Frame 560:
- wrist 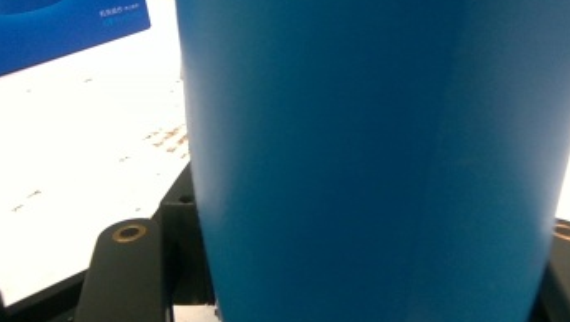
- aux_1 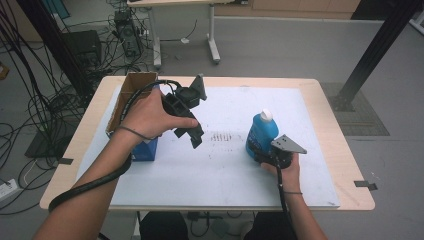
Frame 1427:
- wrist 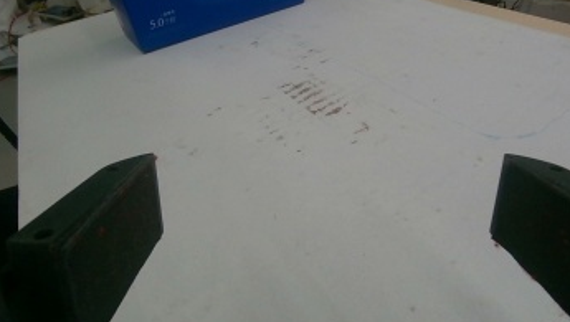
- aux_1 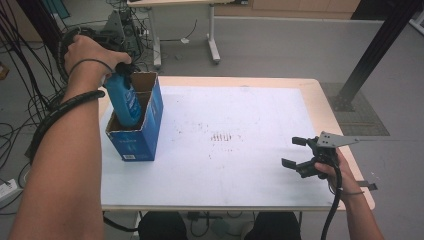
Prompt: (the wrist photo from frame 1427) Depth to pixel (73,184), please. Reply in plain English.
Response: 254 millimeters.

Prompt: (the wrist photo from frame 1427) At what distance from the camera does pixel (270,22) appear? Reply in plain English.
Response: Roughly 432 millimeters from the viewpoint.

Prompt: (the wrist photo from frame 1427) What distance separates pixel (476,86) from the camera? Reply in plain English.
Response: It's about 276 millimeters away.

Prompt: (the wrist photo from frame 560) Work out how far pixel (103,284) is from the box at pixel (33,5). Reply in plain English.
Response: Best guess: 411 millimeters.

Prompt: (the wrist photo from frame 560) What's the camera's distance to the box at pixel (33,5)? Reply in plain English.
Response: The box at pixel (33,5) sits about 360 millimeters away.

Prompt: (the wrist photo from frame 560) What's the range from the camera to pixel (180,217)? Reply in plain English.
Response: Depth: 82 millimeters.

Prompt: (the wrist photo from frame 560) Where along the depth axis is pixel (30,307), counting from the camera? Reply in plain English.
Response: I'd say 68 millimeters.

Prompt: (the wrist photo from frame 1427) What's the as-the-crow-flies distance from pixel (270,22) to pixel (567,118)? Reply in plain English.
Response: ~319 millimeters

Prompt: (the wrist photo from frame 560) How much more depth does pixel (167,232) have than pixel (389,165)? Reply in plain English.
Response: Around 34 millimeters deeper.

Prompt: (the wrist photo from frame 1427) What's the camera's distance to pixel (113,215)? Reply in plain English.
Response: Roughly 73 millimeters.

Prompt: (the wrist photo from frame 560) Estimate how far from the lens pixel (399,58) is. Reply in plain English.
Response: The camera is 41 millimeters from pixel (399,58).

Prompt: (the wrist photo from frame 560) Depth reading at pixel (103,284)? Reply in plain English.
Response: Its depth is about 65 millimeters.

